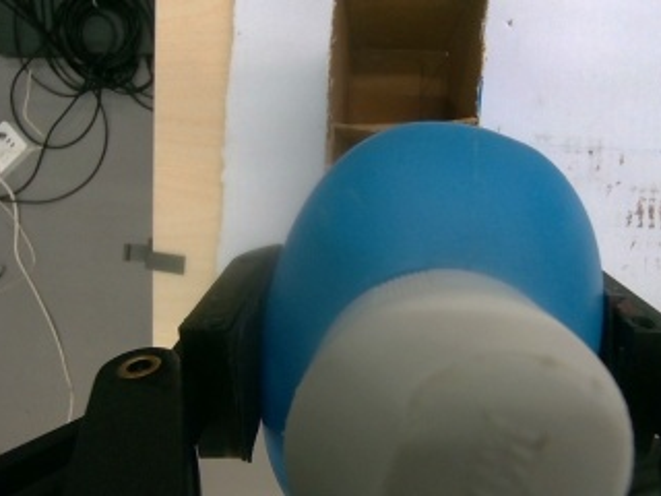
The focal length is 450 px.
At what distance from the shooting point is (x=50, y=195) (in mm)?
1250

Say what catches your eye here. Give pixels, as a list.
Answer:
- white cap [457,397]
- blue bottle [434,269]

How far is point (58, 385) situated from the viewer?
1315mm

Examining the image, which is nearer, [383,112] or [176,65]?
[383,112]

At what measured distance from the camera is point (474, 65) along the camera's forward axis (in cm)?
30.4

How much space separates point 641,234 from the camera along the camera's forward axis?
1.418 ft

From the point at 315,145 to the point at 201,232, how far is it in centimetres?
16.1

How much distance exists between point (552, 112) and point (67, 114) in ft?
3.98

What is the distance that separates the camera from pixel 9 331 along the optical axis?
51.80 inches

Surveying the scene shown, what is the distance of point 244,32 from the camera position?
467 mm

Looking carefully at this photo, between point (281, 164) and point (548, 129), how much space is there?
273mm

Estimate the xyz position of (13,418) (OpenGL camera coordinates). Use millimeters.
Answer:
(-909, -490, -1346)

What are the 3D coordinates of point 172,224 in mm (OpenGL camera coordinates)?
(-175, 27, -514)

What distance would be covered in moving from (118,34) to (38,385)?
986 mm

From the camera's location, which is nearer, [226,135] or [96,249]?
[226,135]

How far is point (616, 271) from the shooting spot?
1.442 feet

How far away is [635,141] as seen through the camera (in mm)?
423

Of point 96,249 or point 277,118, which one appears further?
point 96,249
